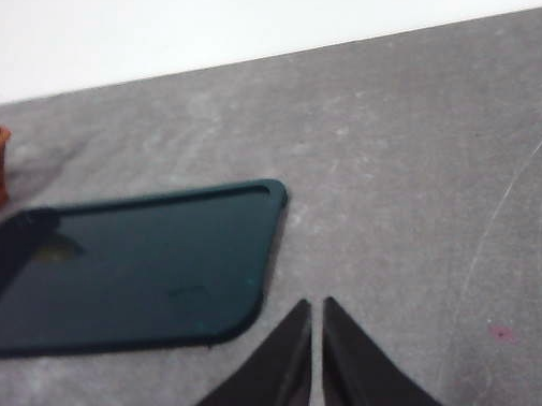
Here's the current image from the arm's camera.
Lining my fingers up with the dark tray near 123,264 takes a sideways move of fourteen centimetres left.
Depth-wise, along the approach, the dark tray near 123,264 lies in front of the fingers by twenty-one centimetres.
